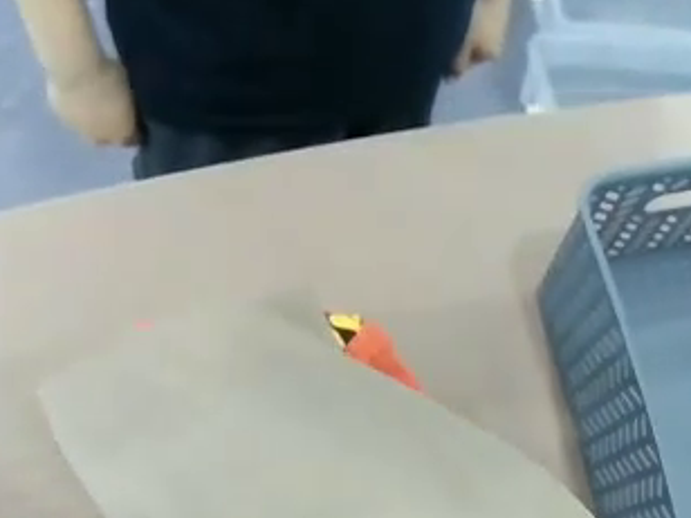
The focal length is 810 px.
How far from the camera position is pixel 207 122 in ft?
2.33

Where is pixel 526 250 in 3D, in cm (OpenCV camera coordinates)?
(13.1, -0.9, 57.9)

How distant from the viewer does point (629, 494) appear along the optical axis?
1.475ft

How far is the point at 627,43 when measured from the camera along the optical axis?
158.9cm

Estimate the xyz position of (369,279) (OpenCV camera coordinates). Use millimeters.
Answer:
(16, 13, 559)

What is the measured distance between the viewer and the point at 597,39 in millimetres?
1576

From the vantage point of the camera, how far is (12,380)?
0.51 metres

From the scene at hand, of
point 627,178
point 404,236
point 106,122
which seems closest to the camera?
point 627,178

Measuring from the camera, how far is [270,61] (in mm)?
648

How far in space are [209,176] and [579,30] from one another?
1.22m

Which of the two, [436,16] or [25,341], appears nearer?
[25,341]

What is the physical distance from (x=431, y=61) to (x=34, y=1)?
1.138 ft

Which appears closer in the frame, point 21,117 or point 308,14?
point 308,14

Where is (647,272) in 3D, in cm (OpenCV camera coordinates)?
(22.4, 0.5, 57.6)

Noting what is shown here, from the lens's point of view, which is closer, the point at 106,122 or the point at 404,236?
the point at 404,236

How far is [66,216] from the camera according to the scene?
0.56 meters

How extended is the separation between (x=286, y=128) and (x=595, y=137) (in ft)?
0.89

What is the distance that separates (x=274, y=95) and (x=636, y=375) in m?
0.40

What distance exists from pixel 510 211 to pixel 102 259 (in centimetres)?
29.5

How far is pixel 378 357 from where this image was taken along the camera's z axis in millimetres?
457

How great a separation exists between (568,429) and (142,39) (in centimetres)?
44.6

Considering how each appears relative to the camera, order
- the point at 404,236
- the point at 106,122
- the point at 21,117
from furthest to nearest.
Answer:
the point at 21,117
the point at 106,122
the point at 404,236

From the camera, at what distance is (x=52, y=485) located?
486 millimetres
